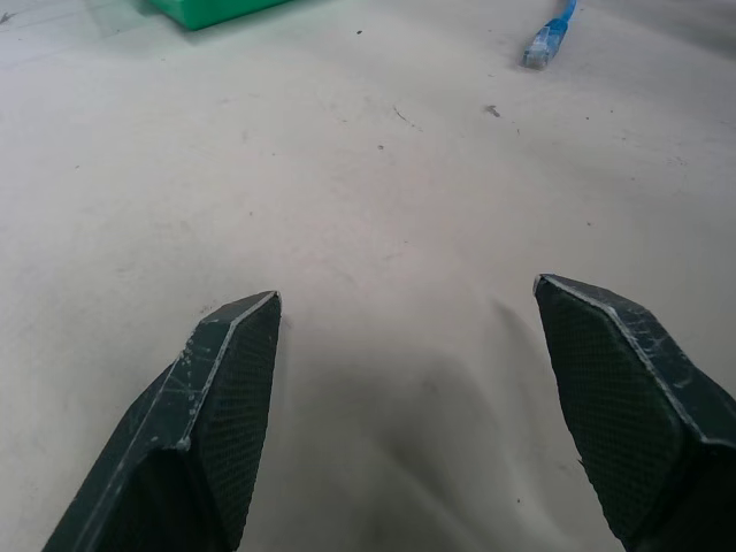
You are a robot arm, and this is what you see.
which farther the spot at pixel (505, 465) or the spot at pixel (127, 306) = the spot at pixel (127, 306)
depth to the spot at pixel (179, 58) = 20.8 cm
the spot at pixel (188, 170) camera distance = 15.3 cm
nearer the camera, the spot at pixel (181, 182) or the spot at pixel (14, 326) = the spot at pixel (14, 326)
the spot at pixel (202, 30) distance to camera = 22.6 cm
d(the spot at pixel (202, 30), the spot at pixel (181, 182)) = 12.3 cm
spatial distance the spot at pixel (505, 465) to the spot at pixel (179, 58) = 21.5 cm
